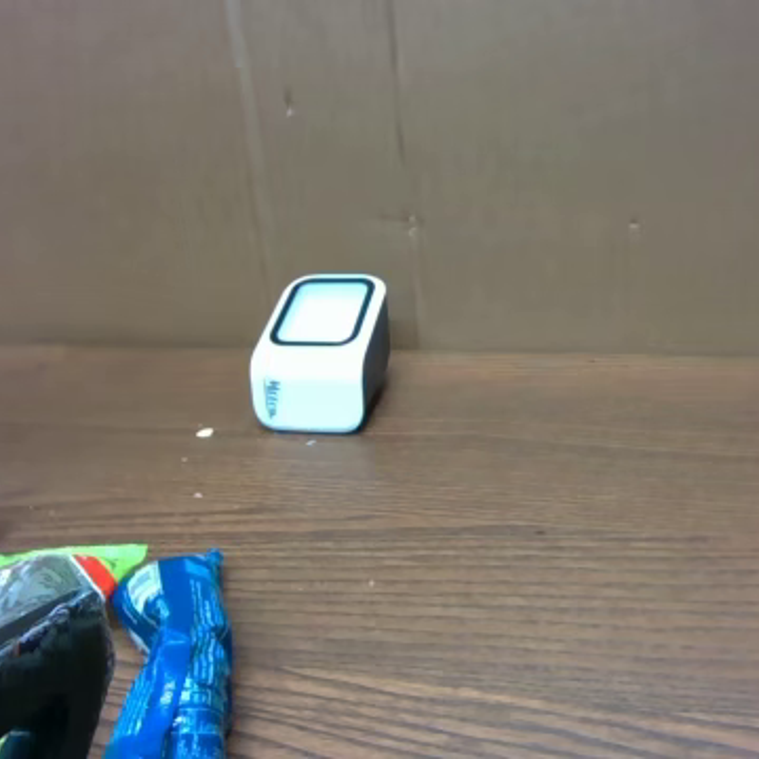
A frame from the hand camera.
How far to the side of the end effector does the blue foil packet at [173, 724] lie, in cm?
That's 10 cm to the left.
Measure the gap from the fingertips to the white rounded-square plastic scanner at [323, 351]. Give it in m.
About 0.43 m straight-line.
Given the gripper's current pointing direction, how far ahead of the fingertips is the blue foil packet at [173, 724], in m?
0.10 m or so.
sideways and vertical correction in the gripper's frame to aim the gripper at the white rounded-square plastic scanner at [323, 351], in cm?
Shift 9 cm to the left and 12 cm down.
